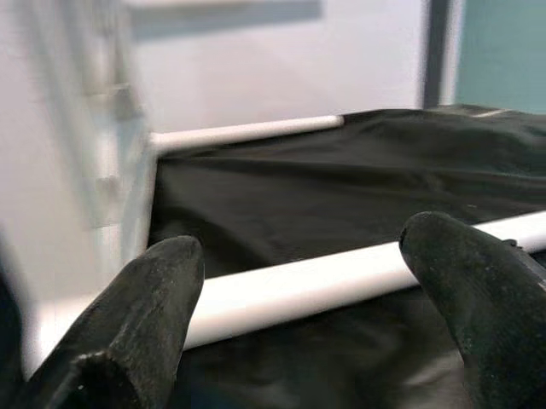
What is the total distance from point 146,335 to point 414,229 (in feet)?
0.24

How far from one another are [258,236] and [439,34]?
869 millimetres

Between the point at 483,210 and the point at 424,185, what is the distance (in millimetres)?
81

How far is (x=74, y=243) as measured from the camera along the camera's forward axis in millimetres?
179

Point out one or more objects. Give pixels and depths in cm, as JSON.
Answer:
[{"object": "leg", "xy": [290, 285], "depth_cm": 23.3}]

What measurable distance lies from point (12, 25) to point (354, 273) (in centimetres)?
22.3

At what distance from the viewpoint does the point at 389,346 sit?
0.20m

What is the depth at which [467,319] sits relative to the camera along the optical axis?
0.07m

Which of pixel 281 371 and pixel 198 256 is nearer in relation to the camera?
pixel 198 256

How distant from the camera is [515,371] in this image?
0.200 feet

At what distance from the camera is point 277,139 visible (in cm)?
71.4

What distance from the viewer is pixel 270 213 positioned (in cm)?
38.8

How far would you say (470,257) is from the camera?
0.07 m

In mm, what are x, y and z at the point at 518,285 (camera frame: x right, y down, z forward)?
(44, 15, 62)

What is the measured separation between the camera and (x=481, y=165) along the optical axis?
442mm

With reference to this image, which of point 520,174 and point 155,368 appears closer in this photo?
point 155,368

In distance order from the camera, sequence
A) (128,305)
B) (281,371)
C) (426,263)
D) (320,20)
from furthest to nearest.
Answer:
(320,20), (281,371), (426,263), (128,305)

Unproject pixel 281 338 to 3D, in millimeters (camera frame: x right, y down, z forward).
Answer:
(3, 85, 214)
